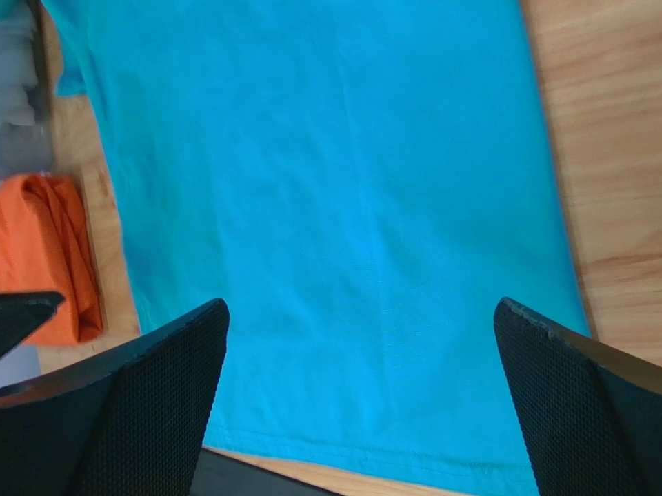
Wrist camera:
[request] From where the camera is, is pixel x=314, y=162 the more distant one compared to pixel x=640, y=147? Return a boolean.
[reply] True
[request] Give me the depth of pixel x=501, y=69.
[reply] About 21.5 centimetres.
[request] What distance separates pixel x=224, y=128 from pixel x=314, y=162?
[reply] Approximately 10.1 centimetres.
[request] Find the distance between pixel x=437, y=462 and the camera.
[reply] Looks like 27.4 centimetres.
